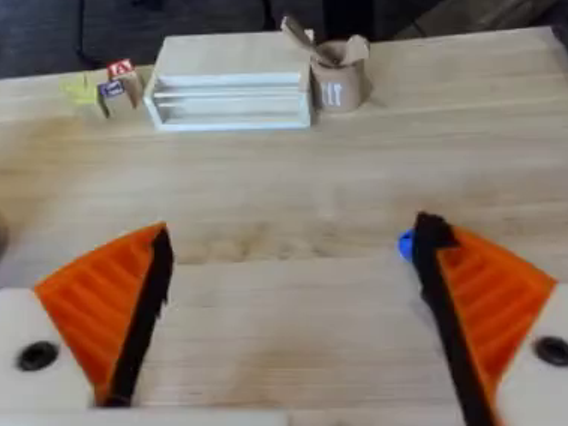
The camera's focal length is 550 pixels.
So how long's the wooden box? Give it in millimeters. I'd say 195 mm.
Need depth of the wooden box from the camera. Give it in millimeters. The depth is 630 mm.
